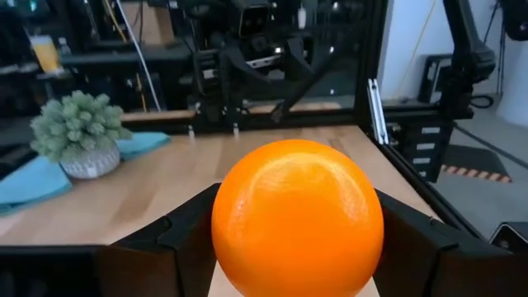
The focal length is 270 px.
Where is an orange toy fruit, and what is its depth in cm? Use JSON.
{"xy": [298, 217], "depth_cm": 6.5}
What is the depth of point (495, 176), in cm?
183.7
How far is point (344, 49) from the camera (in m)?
0.58
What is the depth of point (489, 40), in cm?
285.4
